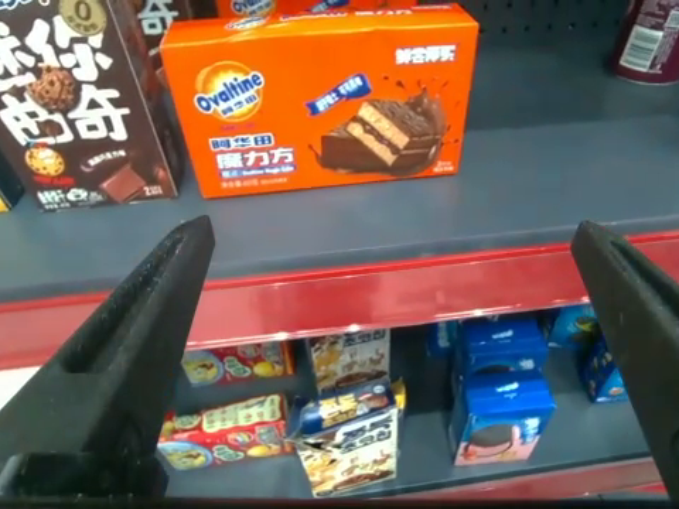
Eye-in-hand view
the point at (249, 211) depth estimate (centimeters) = 30.5
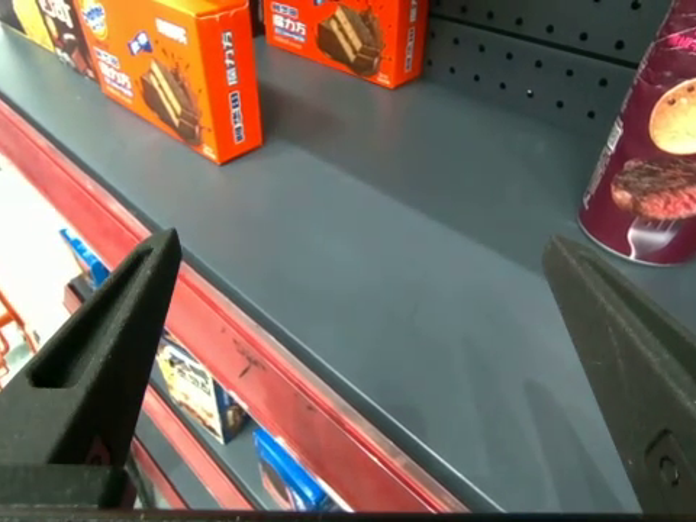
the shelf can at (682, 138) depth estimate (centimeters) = 25.4
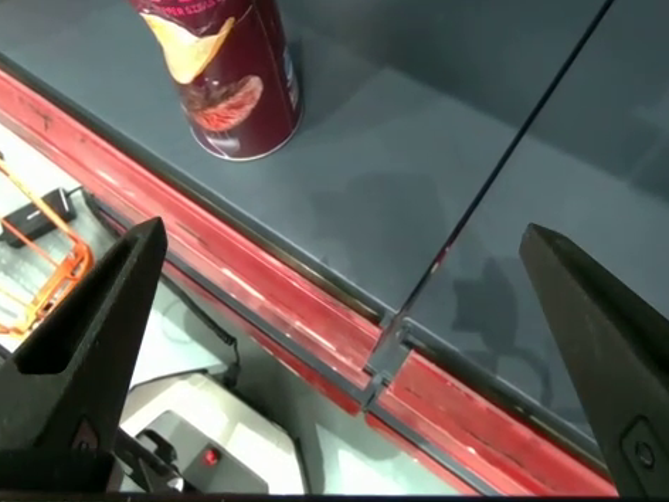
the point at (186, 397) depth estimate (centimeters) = 97.3
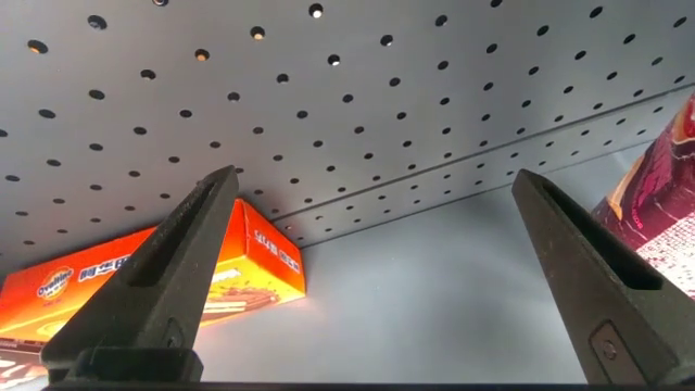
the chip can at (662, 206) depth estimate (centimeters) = 14.2
